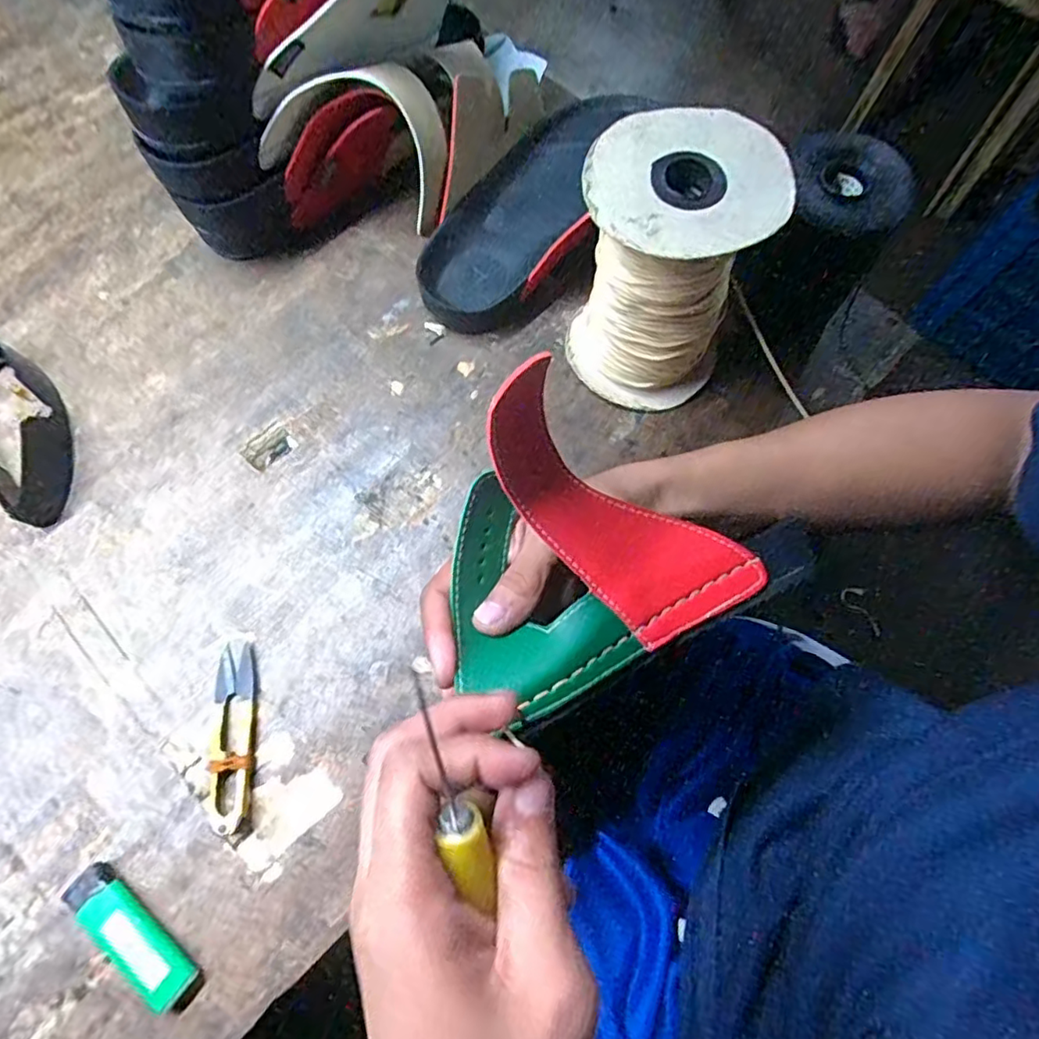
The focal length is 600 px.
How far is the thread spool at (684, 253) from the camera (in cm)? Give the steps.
Opposite edges: (730, 110), (589, 390)
Actual size ≈ 18.7 cm
Size in the image = √((730 − 589)² + (390 − 110)²) = 313 px
Depth = focal length × actual size ÷ size in the image = 600 × 18.7 ÷ 313 = 35.8 cm
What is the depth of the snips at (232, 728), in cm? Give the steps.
Opposite edges: (239, 639), (225, 840)
Actual size ≈ 11.5 cm
Size in the image = √((239 − 225)² + (840 − 639)²) = 201 px
Depth = focal length × actual size ÷ size in the image = 600 × 11.5 ÷ 201 = 34.3 cm
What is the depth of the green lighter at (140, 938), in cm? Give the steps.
Opposite edges: (78, 876), (187, 1002)
Actual size ≈ 8.6 cm
Size in the image = √((187 − 78)² + (1002 − 876)²) = 167 px
Depth = focal length × actual size ÷ size in the image = 600 × 8.6 ÷ 167 = 30.9 cm
